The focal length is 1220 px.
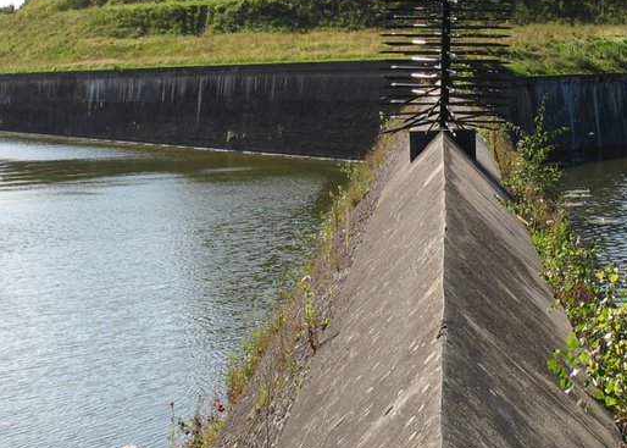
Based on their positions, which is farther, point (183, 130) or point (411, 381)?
point (183, 130)

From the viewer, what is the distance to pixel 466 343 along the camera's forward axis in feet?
12.1

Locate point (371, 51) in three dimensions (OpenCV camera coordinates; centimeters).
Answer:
(155, -462, 3285)

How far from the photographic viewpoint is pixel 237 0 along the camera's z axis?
46388mm

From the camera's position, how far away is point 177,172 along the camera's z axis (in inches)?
1100

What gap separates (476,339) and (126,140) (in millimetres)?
34125

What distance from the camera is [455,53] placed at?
11.4 metres

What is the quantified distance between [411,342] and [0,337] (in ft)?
28.5

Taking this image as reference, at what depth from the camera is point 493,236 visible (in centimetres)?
650

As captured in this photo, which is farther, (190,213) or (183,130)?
(183,130)

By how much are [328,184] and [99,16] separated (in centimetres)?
2925

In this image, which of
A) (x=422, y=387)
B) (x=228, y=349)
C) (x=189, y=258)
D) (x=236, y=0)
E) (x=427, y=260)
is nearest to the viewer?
(x=422, y=387)

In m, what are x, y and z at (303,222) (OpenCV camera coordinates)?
(-0.15, -0.02, 18.66)

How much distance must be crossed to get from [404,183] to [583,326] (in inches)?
158

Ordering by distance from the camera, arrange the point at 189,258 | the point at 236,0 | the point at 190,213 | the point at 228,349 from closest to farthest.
the point at 228,349
the point at 189,258
the point at 190,213
the point at 236,0

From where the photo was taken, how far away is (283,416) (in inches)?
204

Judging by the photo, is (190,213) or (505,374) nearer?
(505,374)

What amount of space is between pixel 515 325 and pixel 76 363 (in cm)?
672

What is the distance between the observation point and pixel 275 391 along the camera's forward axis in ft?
18.8

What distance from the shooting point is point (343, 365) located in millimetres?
4752

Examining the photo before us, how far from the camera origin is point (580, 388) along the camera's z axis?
180 inches

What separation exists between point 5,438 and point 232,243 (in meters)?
8.27

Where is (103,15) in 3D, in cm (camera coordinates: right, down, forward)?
(-855, -852, 5100)
